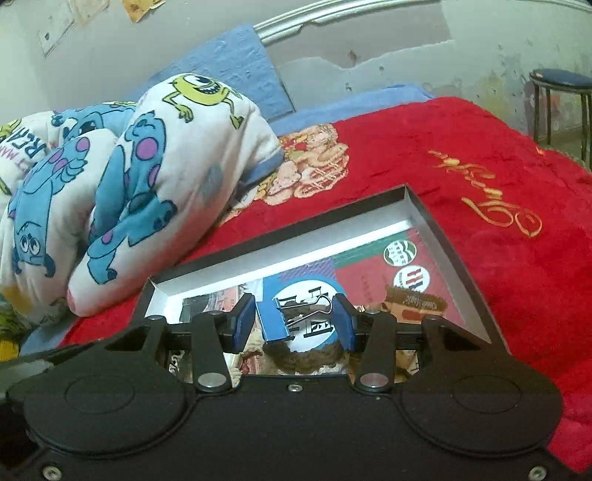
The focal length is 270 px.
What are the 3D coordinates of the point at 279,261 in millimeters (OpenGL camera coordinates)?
(-16, -29, -285)

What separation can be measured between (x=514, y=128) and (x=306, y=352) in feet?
4.557

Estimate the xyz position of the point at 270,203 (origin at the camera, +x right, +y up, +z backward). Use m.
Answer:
(-0.035, 0.043, -0.406)

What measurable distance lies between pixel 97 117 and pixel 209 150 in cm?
36.0

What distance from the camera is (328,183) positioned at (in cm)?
37.8

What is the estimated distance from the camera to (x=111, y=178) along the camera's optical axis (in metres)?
0.327

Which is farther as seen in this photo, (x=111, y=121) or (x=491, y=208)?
(x=111, y=121)

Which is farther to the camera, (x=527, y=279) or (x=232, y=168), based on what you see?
(x=232, y=168)

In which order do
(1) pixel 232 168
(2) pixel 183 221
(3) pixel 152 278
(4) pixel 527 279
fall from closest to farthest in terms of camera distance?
1. (4) pixel 527 279
2. (3) pixel 152 278
3. (2) pixel 183 221
4. (1) pixel 232 168

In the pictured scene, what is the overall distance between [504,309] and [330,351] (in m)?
0.122

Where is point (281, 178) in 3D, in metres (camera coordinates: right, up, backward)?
(-0.021, 0.091, -0.461)

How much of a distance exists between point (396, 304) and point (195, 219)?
0.313 meters

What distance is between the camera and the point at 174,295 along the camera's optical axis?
31.7 centimetres

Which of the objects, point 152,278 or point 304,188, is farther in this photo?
point 304,188

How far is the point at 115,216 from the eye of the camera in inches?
13.59

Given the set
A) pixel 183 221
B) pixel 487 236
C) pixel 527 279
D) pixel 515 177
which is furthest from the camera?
pixel 183 221

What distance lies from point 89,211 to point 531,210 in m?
0.595

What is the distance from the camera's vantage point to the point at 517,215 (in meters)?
0.193

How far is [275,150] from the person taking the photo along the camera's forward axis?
510 mm

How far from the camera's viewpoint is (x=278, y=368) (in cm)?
17.2

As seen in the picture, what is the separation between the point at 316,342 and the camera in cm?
19.9

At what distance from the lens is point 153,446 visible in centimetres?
3.4

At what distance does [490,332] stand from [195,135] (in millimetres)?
403
